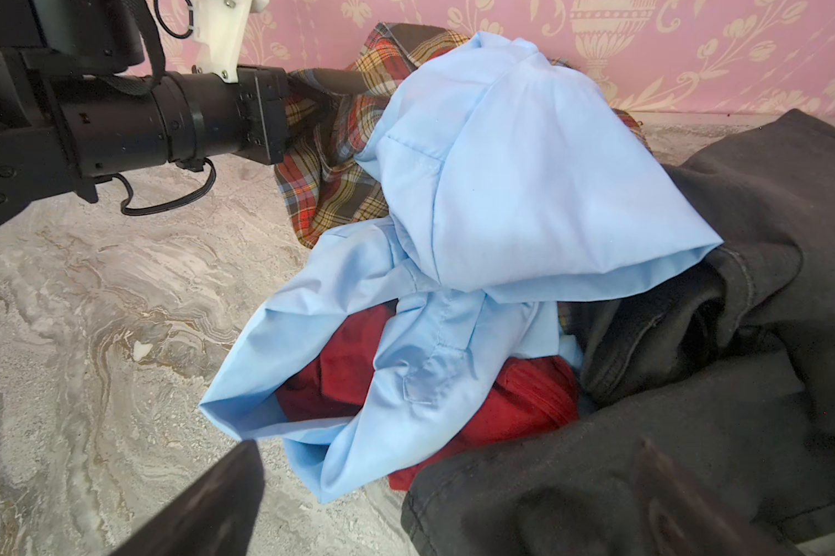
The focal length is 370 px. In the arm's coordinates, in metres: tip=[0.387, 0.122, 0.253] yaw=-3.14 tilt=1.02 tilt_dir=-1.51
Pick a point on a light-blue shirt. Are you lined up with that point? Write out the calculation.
Light-blue shirt: pixel (511, 165)
Spot straight below the gripper: (461, 475)
Gap right in the picture ≈ 0.039 m
Gap up in the picture ≈ 0.147 m
Picture right, in the arm's axes = (cos(yaw), sin(yaw)) = (cos(-3.14), sin(-3.14)) = (-1.000, -0.002)
Picture up, in the arm's axes = (-sin(yaw), cos(yaw)) = (0.002, -1.000)
Move = gap right × picture right + gap up × picture up = 0.039 × (-1.000, -0.002) + 0.147 × (0.002, -1.000) = (-0.039, -0.147) m
New position = tip + move = (0.387, 0.122) + (-0.039, -0.147) = (0.348, -0.025) m
Length of the move = √((-0.039)² + (-0.147)²) = 0.152 m
Lined up (within 0.02 m)? 0.152 ≥ 0.02, so no
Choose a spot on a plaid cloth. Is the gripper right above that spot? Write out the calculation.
Plaid cloth: pixel (330, 182)
Spot straight below the gripper: (461, 475)
Gap right in the picture ≈ -0.128 m
Gap up in the picture ≈ 0.249 m
Picture right, in the arm's axes = (cos(yaw), sin(yaw)) = (cos(-3.14), sin(-3.14)) = (-1.000, -0.002)
Picture up, in the arm's axes = (-sin(yaw), cos(yaw)) = (0.002, -1.000)
Move = gap right × picture right + gap up × picture up = -0.128 × (-1.000, -0.002) + 0.249 × (0.002, -1.000) = (0.128, -0.249) m
New position = tip + move = (0.387, 0.122) + (0.128, -0.249) = (0.515, -0.127) m
Length of the move = √(0.128² + (-0.249)²) = 0.280 m
Lined up (within 0.02 m)? 0.280 ≥ 0.02, so no
